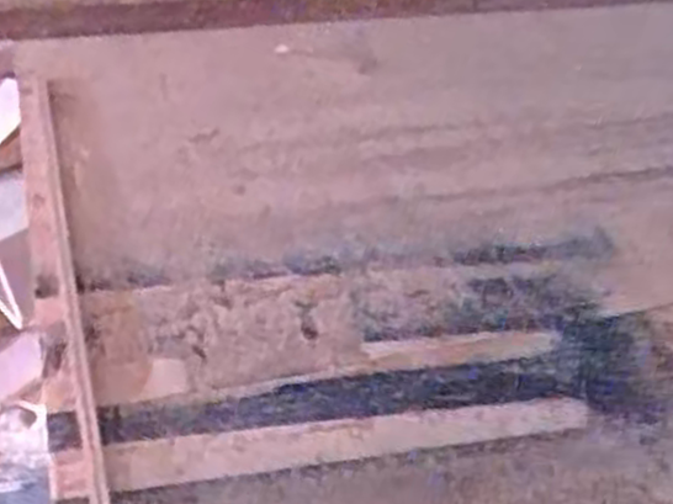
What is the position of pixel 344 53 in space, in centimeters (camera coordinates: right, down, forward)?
(0.8, -19.6, 95.5)

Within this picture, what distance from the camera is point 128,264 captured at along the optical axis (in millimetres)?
736

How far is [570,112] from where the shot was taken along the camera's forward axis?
882mm

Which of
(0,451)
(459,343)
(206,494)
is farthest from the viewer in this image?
(0,451)

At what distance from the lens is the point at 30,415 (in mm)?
1531

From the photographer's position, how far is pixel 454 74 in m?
0.909

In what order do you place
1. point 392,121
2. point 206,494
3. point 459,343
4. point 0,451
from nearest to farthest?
1. point 206,494
2. point 459,343
3. point 392,121
4. point 0,451

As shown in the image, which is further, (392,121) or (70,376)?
(392,121)

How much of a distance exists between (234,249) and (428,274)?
15.3 centimetres

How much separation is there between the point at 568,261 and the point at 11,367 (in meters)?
1.096

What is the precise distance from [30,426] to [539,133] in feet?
3.350

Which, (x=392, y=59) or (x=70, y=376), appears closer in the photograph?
(x=70, y=376)

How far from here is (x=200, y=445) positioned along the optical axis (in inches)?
24.47

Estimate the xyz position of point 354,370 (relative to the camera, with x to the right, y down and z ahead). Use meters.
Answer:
(0.013, 0.084, 0.679)

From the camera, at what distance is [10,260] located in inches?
66.81

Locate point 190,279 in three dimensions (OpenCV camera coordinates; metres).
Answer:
(-0.113, 0.021, 0.740)

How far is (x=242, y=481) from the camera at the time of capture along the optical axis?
23.91 inches

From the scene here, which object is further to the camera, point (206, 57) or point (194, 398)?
point (206, 57)

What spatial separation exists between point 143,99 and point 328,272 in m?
0.293

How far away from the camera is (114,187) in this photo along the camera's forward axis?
825mm

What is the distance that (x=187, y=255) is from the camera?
74.4 centimetres

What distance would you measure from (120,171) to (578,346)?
41.4 centimetres

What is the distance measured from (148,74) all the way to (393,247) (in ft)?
1.090
